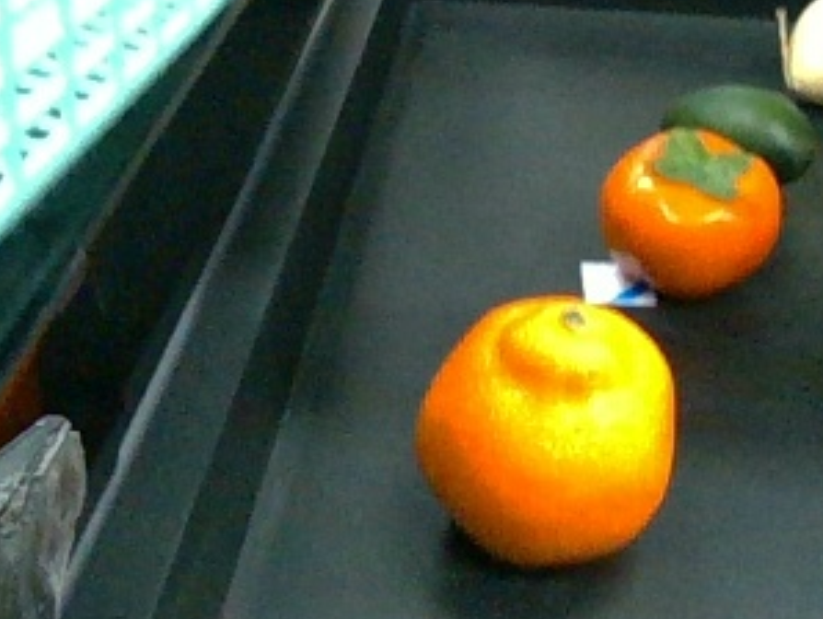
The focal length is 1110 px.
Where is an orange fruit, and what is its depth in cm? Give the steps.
Position in the image: (550, 426)
Edge pixels: (546, 297), (546, 567)
Span in the image = 567 - 297 = 270 px
Actual span ~ 9.9 cm
Distance = focal length * actual span / span in the image = 1110 * 9.9 / 270 = 40.7 cm
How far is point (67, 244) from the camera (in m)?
0.312
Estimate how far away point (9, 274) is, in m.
0.295
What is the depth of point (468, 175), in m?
0.687
